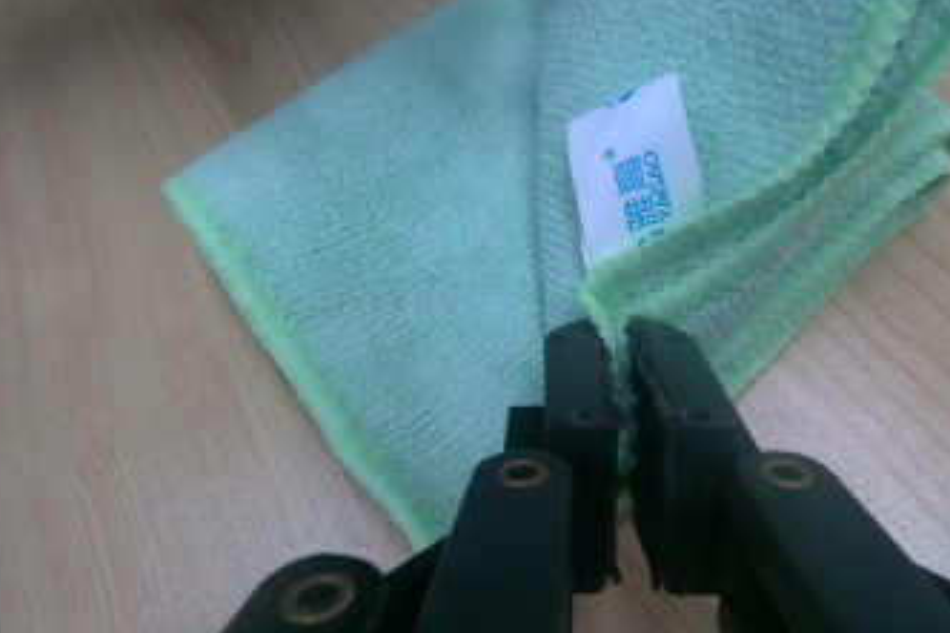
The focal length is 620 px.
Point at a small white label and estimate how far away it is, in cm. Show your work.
Pixel: (633, 167)
Edge pixels: (576, 184), (693, 156)
Apparent size = √((693 - 576)² + (184 - 156)²) = 120 px
Actual size ≈ 2.0 cm
Depth = focal length · actual size / apparent size = 620 · 2.0 / 120 = 10.3 cm
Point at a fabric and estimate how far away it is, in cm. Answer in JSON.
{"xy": [376, 213], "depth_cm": 13.9}
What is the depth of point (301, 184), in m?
0.141
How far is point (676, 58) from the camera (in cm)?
10.8
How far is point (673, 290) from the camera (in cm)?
9.7
